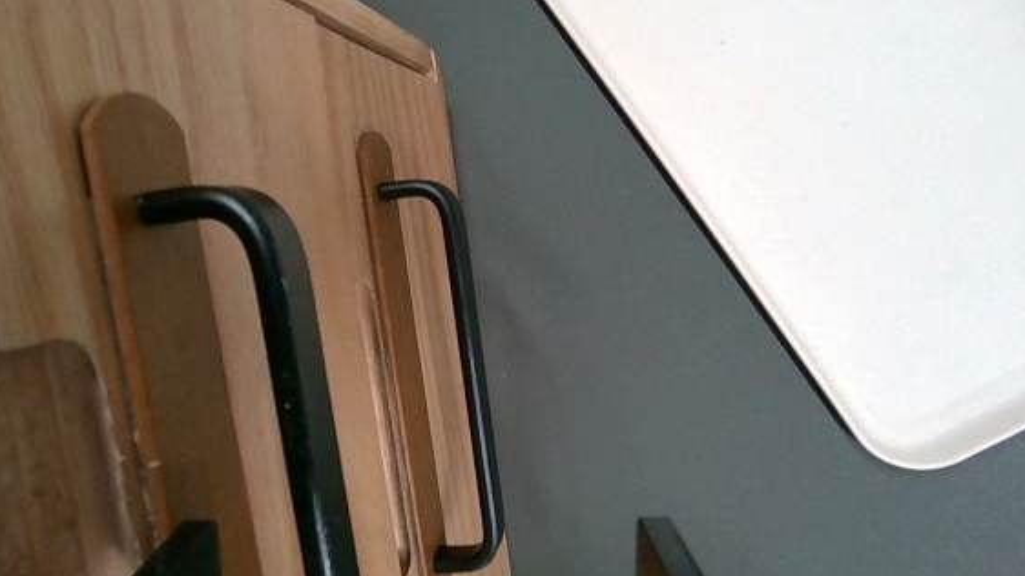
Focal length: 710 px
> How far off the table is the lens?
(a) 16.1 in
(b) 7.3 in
a
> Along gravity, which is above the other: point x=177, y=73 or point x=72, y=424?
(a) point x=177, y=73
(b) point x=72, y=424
b
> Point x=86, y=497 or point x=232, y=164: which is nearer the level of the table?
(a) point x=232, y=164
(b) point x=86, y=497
a
